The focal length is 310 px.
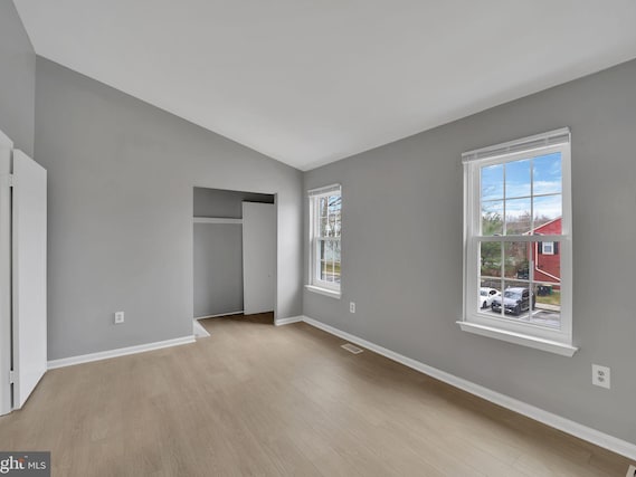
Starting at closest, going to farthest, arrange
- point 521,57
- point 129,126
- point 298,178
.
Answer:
point 521,57 < point 129,126 < point 298,178

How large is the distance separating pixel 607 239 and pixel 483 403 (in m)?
1.52

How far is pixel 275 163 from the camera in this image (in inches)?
186

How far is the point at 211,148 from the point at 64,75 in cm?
159

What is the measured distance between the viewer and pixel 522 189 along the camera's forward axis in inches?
93.3

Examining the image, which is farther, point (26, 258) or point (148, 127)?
point (148, 127)

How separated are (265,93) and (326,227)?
216cm

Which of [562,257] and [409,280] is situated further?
[409,280]

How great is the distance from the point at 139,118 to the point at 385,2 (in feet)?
10.5

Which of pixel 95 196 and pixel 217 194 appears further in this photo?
pixel 217 194

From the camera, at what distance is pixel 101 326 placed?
11.7 ft

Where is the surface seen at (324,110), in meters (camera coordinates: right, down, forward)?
(0.07, -1.29, 3.11)

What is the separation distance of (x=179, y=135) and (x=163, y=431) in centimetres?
327

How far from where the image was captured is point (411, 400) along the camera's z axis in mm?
2535

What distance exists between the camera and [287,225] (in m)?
4.88

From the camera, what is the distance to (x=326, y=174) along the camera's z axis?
449 cm

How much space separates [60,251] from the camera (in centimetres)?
338

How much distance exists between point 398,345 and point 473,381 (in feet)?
2.81

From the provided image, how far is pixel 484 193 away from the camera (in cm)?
264

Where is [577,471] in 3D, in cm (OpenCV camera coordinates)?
(149, 134, 171)

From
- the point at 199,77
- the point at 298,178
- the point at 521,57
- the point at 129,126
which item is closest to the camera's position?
the point at 521,57

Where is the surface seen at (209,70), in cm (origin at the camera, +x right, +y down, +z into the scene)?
(-99, -154, 288)

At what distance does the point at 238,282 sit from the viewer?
572cm
